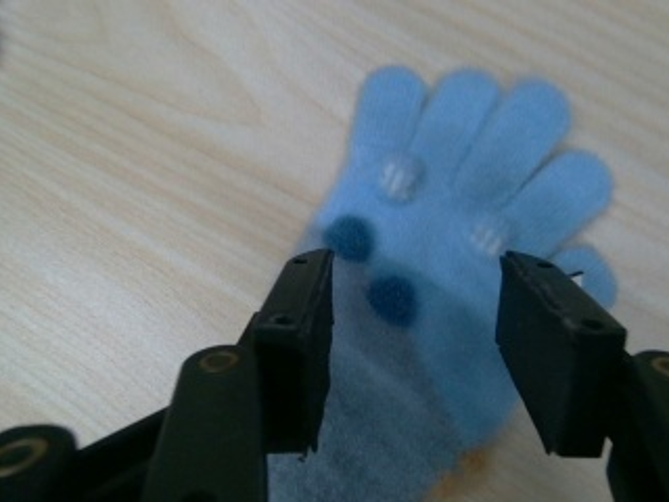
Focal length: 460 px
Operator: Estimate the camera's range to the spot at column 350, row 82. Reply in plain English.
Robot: From the lens, the spot at column 350, row 82 is about 14.0 cm away.
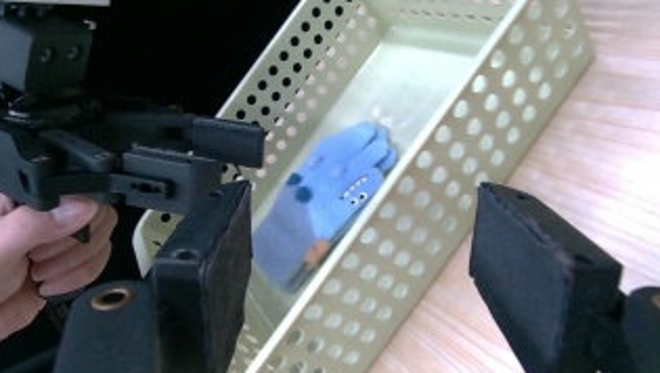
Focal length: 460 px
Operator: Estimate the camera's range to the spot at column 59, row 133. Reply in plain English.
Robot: From the lens, the spot at column 59, row 133 is about 20.6 cm away.
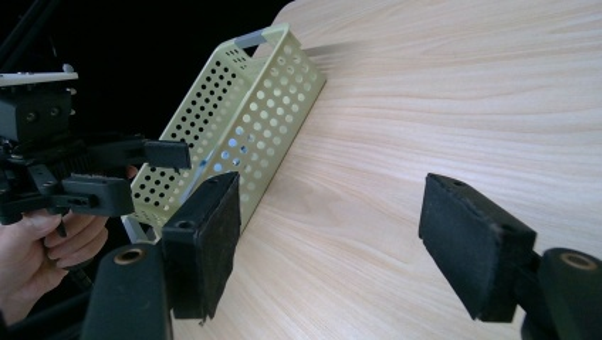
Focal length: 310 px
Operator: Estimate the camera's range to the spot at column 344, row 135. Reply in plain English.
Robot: From the lens, the spot at column 344, row 135 is about 31.8 cm away.
